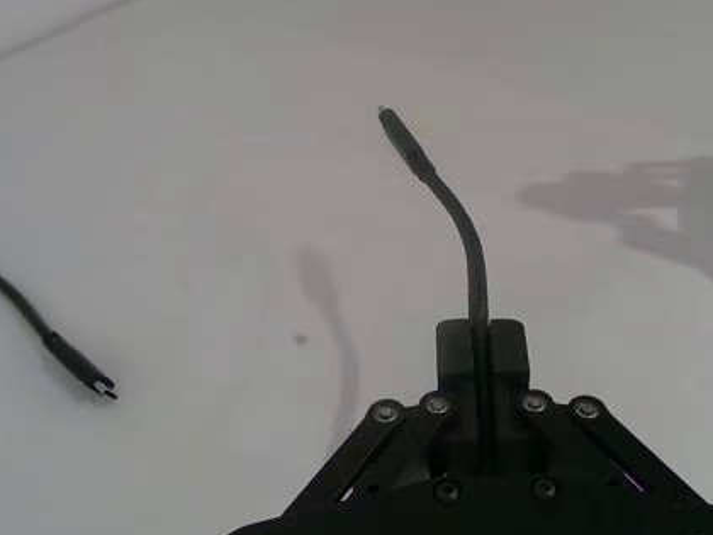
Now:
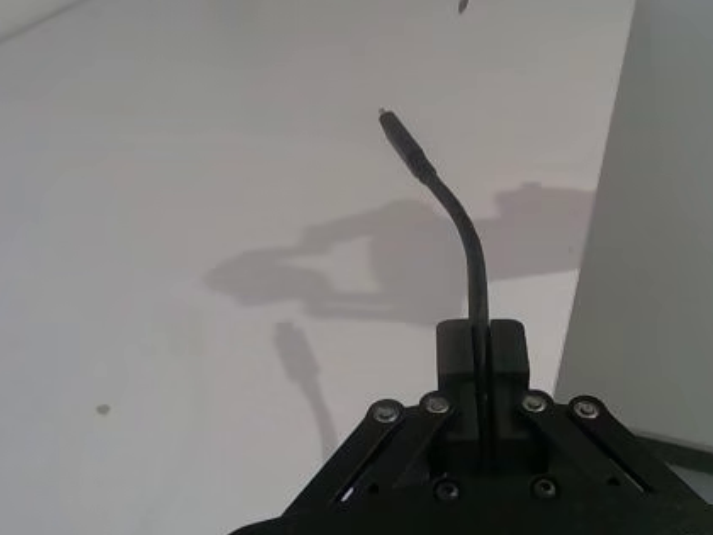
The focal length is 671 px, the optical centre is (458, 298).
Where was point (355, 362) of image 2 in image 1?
[563, 333]
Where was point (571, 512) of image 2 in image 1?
on the gripper
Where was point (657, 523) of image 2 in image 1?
on the gripper
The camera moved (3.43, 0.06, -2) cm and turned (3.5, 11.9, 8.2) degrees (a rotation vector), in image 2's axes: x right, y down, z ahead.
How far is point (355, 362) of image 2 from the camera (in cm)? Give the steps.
Same point in image 1: (563, 333)
Lens distortion: small
With the camera's turn undone = (563, 333) rotated by (-3.5, -11.9, -8.2) degrees = (430, 368)
Disparity in x = 430 - 355 = 75 px
Pixels from centre = 430 - 458 = -28 px
Depth = (focal length × move right - pixels from centre × move ahead) / disparity = (671 × 3.43 - (-28) × (-2)) / 75 = (2301.53 - 56) / 75 = 2245.53 / 75 = 29.9 cm
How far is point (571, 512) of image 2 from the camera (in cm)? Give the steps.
Same point in image 1: it moves with the camera, so can't triangulate
Depth by eye ≈ 11.3 cm
